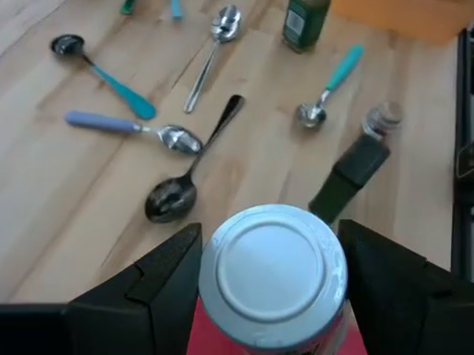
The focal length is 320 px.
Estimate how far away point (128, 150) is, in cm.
36.1
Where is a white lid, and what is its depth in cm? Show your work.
Position in the image: (273, 260)
Opposite edges: (200, 277), (346, 277)
Apparent span = 346 - 200 = 146 px
True span: about 4.1 cm
Depth = focal length * true span / apparent span = 320 * 4.1 / 146 = 9.0 cm
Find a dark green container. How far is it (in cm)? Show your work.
Position in the image: (300, 29)
Opposite edges: (286, 17), (323, 26)
Apparent span = sqrt((323 - 286)^2 + (26 - 17)^2) = 38 px
True span: about 5.2 cm
Depth = focal length * true span / apparent span = 320 * 5.2 / 38 = 43.8 cm
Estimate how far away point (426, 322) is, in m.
0.061
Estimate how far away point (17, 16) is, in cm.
45.8
